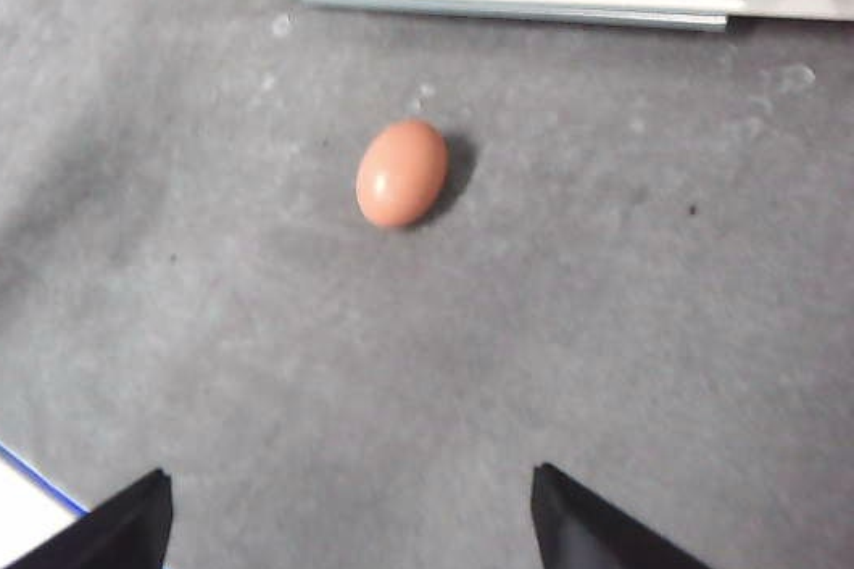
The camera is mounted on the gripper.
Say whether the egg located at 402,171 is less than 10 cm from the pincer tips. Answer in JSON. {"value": false}
